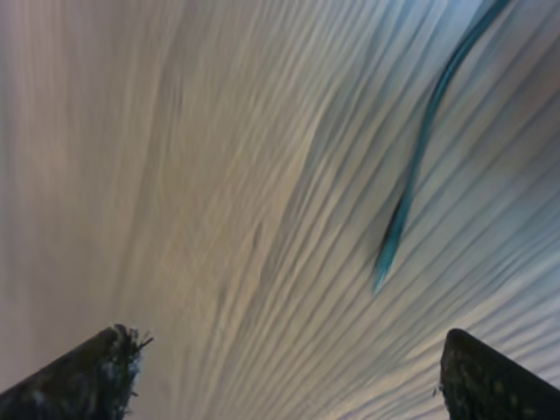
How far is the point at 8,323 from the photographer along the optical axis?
0.563 m

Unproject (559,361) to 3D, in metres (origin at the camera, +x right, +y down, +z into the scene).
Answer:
(0.136, 0.074, 0.178)

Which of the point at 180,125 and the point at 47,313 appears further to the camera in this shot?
the point at 47,313

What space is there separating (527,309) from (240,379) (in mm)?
230

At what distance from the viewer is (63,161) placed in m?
0.322

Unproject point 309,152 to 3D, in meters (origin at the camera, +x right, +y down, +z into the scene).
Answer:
(0.016, -0.031, 0.201)

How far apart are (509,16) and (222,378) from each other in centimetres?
32.6

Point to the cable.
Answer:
[420, 152]

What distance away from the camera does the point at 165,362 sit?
1.223 feet

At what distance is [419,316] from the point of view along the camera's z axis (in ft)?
0.681

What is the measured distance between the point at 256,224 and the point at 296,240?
0.096 ft

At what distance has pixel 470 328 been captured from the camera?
0.195m

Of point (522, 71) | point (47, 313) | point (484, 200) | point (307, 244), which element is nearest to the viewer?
point (522, 71)

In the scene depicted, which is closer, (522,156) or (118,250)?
(522,156)

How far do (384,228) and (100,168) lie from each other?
224mm

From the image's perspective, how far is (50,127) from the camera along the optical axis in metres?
0.312

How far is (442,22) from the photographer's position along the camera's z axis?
148 millimetres

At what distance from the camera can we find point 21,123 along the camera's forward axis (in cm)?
33.1
